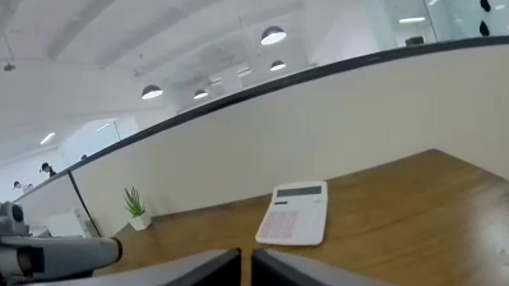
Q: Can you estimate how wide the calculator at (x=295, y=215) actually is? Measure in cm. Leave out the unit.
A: 11.7
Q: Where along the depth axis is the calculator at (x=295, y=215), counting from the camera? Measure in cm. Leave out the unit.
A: 33.8
